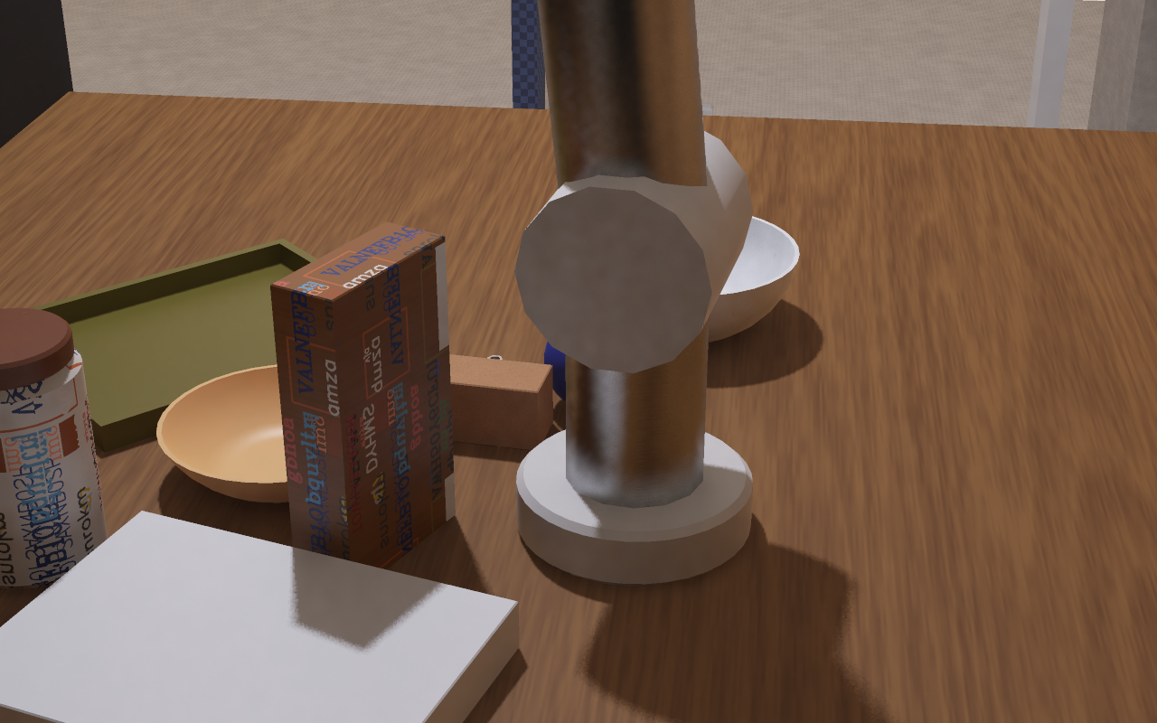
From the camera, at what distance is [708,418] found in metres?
1.12

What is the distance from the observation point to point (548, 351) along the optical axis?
1.10 metres

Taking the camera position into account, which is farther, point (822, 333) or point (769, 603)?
point (822, 333)

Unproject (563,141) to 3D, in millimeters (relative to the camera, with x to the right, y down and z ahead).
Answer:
(-8, -111, 878)

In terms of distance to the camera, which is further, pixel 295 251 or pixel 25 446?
pixel 295 251

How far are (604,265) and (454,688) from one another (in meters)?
0.22

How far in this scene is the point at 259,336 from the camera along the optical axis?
1.22 meters

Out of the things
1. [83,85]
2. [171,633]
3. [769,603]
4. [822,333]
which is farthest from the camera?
[83,85]

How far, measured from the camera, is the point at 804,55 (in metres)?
4.84

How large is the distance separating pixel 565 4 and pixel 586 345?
174mm

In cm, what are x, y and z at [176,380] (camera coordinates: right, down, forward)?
(-26.7, 1.3, 115.7)

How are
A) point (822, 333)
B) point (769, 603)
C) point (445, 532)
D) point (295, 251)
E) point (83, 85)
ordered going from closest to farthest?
point (769, 603)
point (445, 532)
point (822, 333)
point (295, 251)
point (83, 85)

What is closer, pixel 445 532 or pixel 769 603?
pixel 769 603

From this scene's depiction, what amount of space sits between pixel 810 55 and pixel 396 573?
161.95 inches

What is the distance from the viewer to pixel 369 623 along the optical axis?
0.87 meters

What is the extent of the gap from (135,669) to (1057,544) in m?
0.51

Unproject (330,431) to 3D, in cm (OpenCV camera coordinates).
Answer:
(-12.8, 3.6, 89.5)

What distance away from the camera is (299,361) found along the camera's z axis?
887mm

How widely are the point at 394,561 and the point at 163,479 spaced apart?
0.573 ft

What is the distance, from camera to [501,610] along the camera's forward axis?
2.875 ft

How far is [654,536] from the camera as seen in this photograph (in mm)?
931

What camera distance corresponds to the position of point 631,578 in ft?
3.09

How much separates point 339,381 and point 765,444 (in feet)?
1.04
